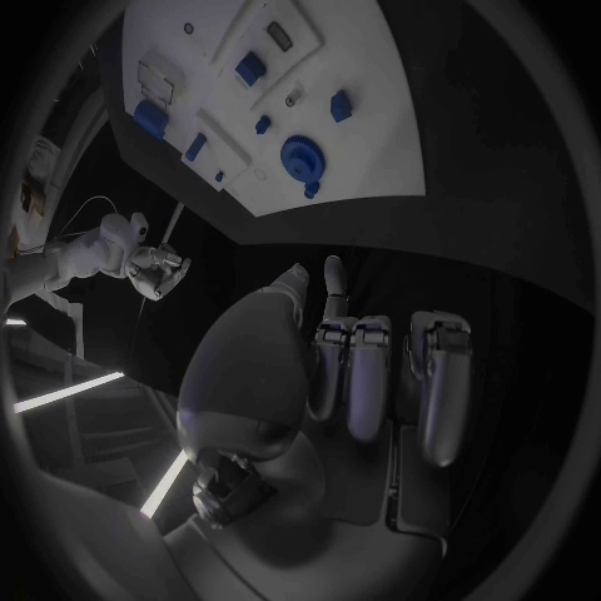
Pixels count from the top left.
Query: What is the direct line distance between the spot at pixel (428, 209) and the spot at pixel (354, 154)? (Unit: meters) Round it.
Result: Estimated: 0.11m.
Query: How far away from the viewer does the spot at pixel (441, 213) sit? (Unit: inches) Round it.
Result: 6in.
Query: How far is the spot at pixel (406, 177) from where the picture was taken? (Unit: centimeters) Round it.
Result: I'd estimate 15cm.
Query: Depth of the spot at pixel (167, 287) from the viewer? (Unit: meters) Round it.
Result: It's about 0.33m away.
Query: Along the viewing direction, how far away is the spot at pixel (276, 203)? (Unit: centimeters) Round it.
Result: The camera is 32cm from the spot at pixel (276, 203).
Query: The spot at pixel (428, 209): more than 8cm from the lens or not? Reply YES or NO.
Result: YES
